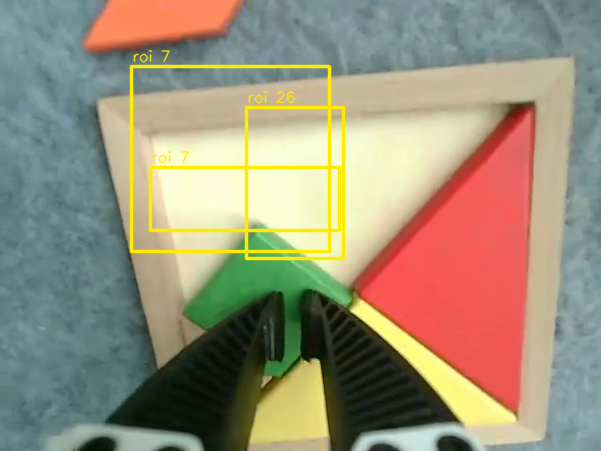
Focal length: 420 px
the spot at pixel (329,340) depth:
10 centimetres.
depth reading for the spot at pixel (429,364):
13 centimetres.
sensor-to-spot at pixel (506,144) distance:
11 centimetres.
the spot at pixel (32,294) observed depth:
13 centimetres.
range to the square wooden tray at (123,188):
11 centimetres.
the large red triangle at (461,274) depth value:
12 centimetres.
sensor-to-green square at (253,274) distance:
12 centimetres.
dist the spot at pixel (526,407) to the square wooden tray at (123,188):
14 centimetres.
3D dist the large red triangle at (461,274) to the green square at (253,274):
6 centimetres.
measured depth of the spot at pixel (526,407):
13 centimetres.
